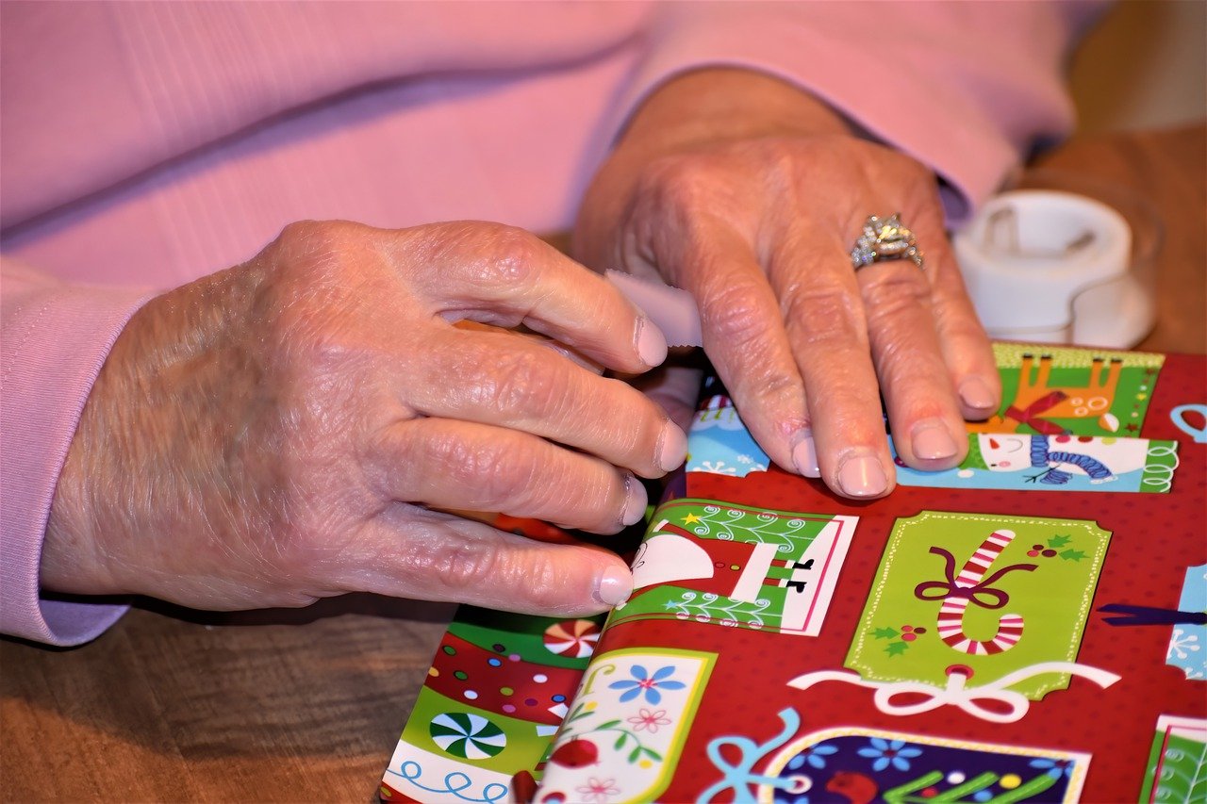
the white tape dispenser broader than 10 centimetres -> No.
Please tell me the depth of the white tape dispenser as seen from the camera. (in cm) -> 48.9 centimetres.
